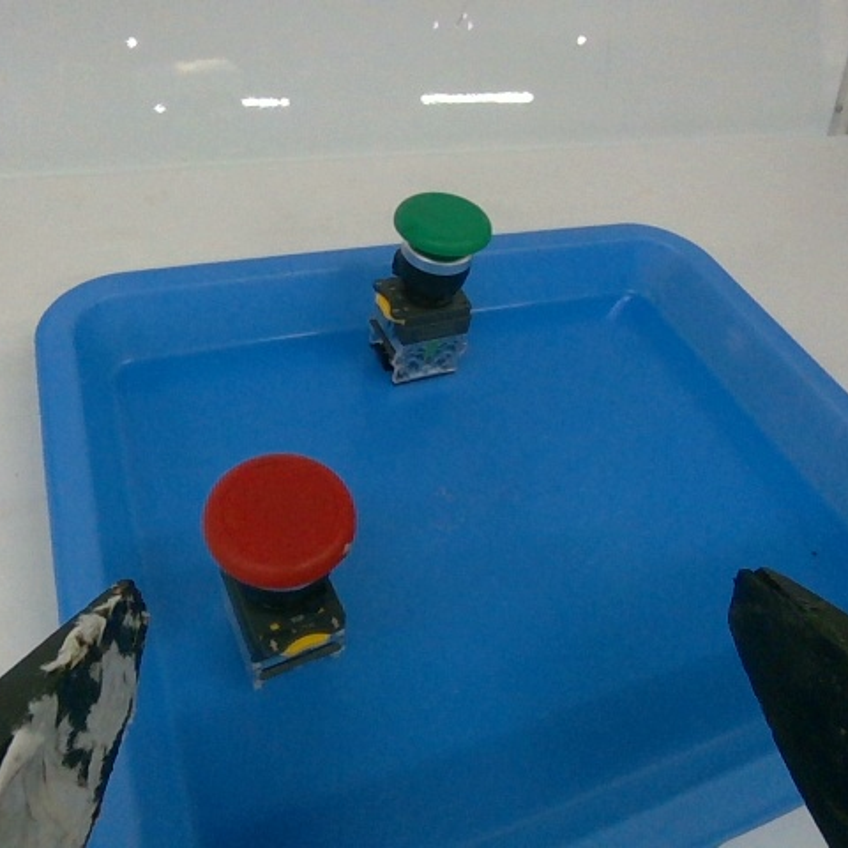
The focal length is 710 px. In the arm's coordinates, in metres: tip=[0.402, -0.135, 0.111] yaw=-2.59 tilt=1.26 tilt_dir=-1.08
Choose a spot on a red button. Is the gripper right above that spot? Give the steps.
Red button: pixel (278, 523)
Going straight down, the gripper lands at: (343, 834)
Gap right in the image ~ -0.025 m
Gap up in the image ~ 0.053 m
Image right, in the arm's axes = (cos(yaw), sin(yaw)) = (cos(-2.59), sin(-2.59)) = (-0.852, -0.524)
Image up, in the arm's axes = (-sin(yaw), cos(yaw)) = (0.524, -0.852)
Move = gap right * image right + gap up * image up = -0.025 * (-0.852, -0.524) + 0.053 * (0.524, -0.852) = (0.049, -0.032) m
Goal = tip + move = (0.402, -0.135) + (0.049, -0.032) = (0.451, -0.167) m
Length of the move = sqrt(0.049**2 + (-0.032)**2) = 0.059 m
Lined up (within 0.02 m)? 0.059 >= 0.02, so no
